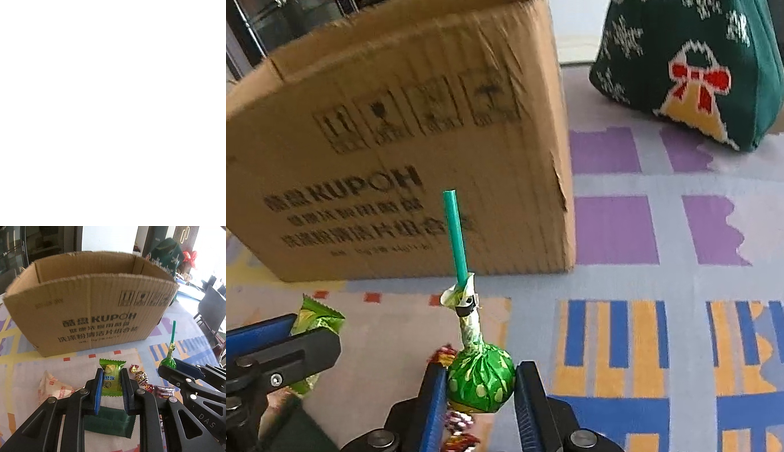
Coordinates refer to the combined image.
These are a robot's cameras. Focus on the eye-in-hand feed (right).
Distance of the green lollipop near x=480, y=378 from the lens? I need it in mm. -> It's roughly 102 millimeters from the lens.
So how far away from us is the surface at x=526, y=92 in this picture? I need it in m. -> About 0.115 meters.
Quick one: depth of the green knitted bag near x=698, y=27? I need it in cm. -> Looks like 19.7 centimeters.
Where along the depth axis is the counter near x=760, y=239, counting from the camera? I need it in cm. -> It's roughly 18.7 centimeters from the lens.
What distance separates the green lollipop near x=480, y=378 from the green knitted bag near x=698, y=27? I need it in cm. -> Somewhere around 26.3 centimeters.
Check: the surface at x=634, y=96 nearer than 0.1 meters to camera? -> no
